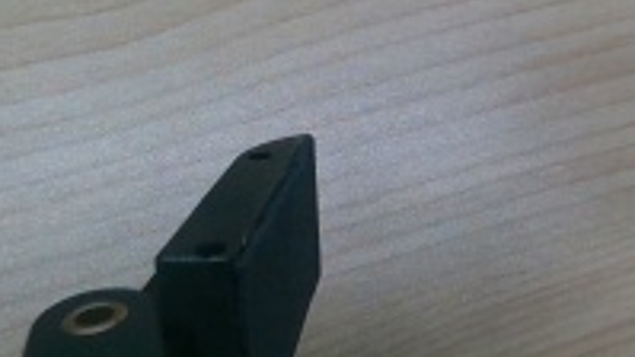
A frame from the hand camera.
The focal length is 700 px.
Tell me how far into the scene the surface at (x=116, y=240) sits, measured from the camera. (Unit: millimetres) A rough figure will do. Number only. 131
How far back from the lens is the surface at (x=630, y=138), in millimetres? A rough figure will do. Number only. 136
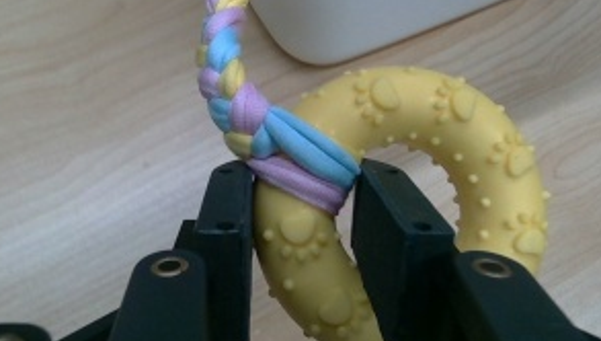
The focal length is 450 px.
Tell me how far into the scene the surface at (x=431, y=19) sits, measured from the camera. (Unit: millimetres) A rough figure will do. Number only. 272
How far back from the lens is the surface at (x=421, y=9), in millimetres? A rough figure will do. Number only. 257
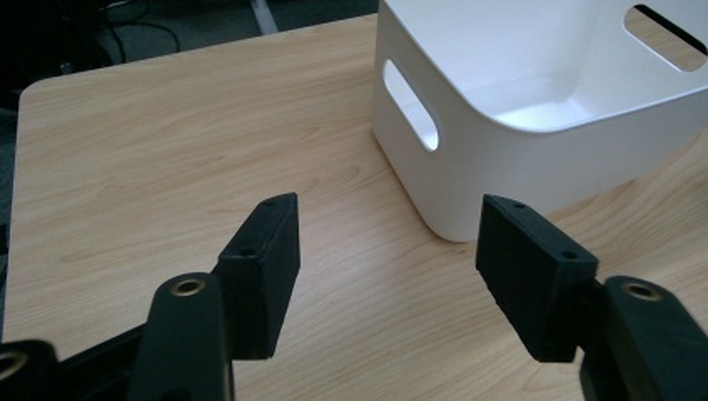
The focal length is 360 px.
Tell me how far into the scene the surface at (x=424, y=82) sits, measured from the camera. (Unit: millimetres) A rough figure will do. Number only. 226
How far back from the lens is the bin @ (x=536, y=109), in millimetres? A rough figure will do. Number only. 402
